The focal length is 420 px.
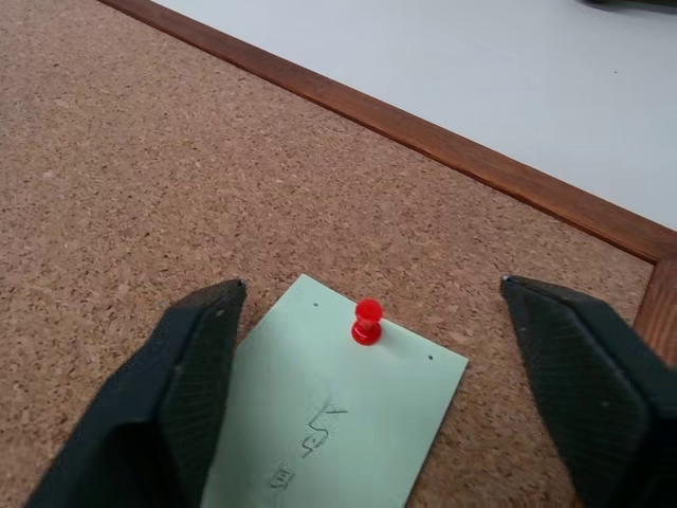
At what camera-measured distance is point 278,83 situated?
18.7cm

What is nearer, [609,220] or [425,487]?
[425,487]

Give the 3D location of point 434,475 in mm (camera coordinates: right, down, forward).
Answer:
(22, 48, 89)

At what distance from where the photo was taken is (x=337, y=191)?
0.145m

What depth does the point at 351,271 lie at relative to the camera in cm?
12.3

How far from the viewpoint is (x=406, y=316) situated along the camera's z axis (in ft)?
0.373

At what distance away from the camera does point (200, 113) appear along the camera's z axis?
170 mm

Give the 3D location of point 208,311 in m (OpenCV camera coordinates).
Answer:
(-0.024, 0.011, 0.080)

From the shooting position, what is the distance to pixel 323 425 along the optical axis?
0.094 m

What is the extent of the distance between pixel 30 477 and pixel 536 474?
0.351 ft

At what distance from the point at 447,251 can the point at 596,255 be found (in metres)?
0.048

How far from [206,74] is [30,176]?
88 mm

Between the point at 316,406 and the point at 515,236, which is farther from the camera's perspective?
the point at 515,236

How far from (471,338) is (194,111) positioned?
13.8cm

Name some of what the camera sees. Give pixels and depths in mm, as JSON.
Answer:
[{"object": "red pushpin", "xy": [368, 320], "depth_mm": 99}, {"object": "green note", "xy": [328, 424], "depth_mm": 94}]

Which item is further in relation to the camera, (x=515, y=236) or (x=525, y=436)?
(x=515, y=236)

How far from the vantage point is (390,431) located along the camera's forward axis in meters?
0.094

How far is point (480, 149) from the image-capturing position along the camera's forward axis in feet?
0.527
